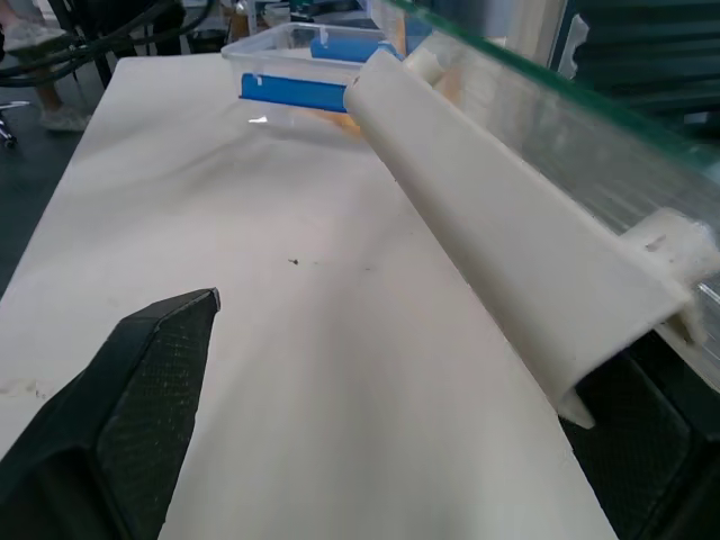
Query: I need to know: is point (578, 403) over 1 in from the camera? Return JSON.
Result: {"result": true}
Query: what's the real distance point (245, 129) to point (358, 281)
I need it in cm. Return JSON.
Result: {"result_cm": 23}
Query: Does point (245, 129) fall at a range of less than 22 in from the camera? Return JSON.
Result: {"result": true}
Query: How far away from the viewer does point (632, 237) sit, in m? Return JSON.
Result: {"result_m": 0.07}
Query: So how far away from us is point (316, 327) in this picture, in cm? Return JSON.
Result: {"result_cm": 21}
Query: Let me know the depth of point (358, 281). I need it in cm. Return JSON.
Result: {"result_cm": 24}
